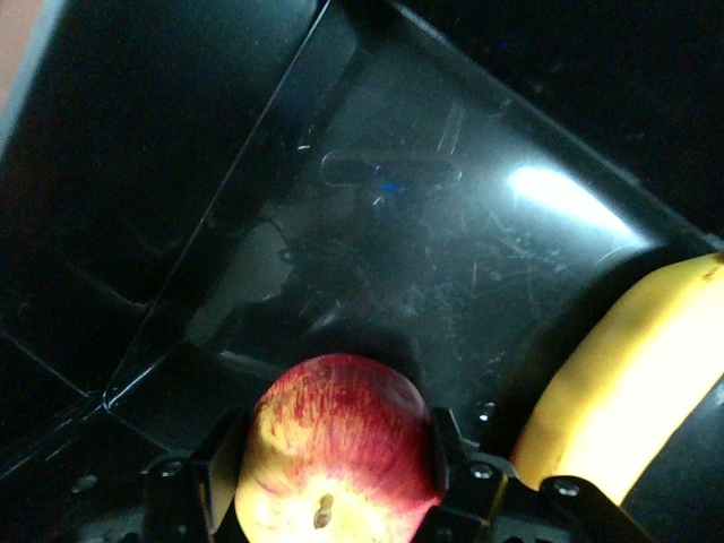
further back: the red apple at pixel <338, 434> or the surface at <224, 207> = The surface at <224, 207>
the banana at pixel <622, 385> vs the box floor at pixel <453, 225> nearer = The banana
Distance (the box floor at pixel <453, 225>, the banana at pixel <622, 385>) = 8.3 cm
the surface at <37, 131> observed depth = 8.3 cm
camera distance the surface at <411, 509> minus the surface at <84, 147> = 3.3 cm
the surface at <509, 417> range from camera = 19.2 cm
depth reading for the surface at <410, 316> = 18.5 cm
depth reading for the surface at <223, 345> = 19.6 cm
